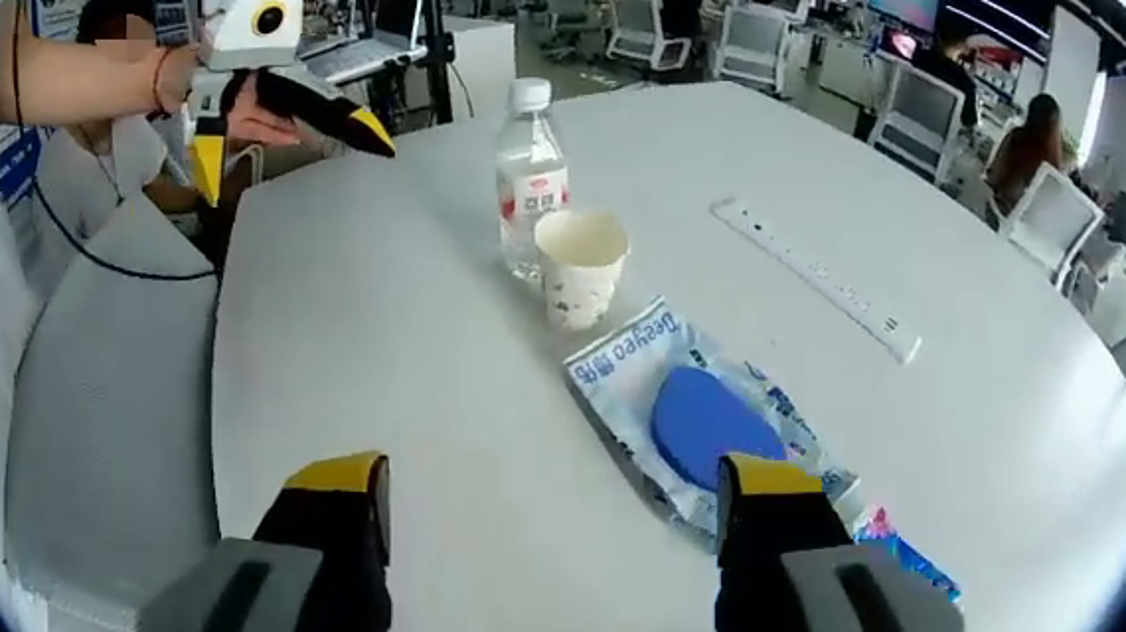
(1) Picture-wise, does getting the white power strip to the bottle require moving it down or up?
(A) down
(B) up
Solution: (B)
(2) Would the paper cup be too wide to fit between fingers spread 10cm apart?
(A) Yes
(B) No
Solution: (B)
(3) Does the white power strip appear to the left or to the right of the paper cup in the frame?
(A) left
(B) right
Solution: (B)
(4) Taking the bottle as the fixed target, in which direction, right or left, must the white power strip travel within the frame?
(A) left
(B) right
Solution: (A)
